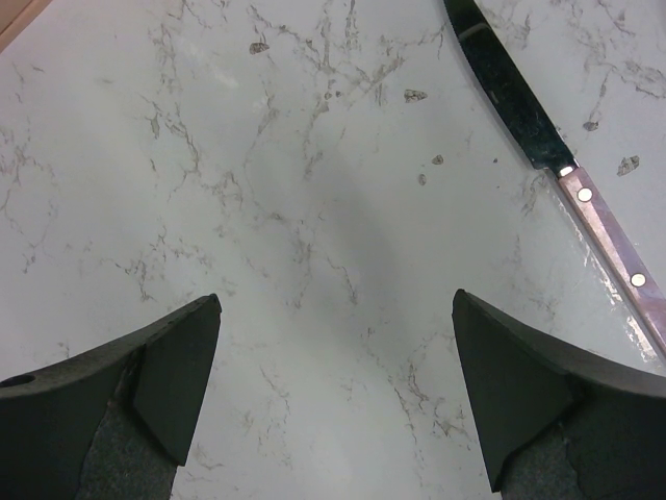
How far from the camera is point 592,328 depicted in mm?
198

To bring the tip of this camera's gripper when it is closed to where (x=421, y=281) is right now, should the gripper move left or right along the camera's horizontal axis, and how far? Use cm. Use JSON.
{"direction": "right", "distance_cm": 4.4}

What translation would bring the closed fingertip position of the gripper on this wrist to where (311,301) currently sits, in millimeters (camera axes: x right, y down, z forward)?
(-13, 9, 74)

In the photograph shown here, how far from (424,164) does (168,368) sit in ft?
0.49

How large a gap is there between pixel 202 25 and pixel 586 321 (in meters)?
0.25

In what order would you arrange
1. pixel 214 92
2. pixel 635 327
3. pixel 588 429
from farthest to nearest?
pixel 214 92 > pixel 635 327 > pixel 588 429

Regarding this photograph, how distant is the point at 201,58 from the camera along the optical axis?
0.22 m

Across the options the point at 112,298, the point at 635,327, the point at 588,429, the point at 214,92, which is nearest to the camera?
the point at 588,429

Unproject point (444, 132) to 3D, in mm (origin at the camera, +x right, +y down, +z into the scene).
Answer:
(52, -58, 200)

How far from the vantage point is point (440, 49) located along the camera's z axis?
196 millimetres

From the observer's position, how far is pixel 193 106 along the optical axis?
222 mm

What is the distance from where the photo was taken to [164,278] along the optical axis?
238 mm

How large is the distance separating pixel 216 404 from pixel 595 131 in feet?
0.81

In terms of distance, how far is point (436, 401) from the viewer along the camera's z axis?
216 millimetres

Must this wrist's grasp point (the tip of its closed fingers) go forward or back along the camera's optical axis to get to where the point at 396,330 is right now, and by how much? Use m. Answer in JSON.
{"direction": "forward", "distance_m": 0.067}

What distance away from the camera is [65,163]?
0.791 ft

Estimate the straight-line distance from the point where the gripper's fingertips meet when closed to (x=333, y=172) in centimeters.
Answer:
8.7

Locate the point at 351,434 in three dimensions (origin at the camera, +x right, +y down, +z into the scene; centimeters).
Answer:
(0.7, 10.3, 22.8)

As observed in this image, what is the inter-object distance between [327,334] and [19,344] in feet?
0.68

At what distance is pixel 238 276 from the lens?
229mm

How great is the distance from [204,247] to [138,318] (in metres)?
0.06

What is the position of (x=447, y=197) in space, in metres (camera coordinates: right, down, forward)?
(0.054, -0.027, 0.203)

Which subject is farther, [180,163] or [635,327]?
[180,163]

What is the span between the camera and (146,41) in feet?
0.73

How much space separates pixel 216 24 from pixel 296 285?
0.15 meters

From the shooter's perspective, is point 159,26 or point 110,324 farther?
point 110,324

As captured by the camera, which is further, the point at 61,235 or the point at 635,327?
the point at 61,235
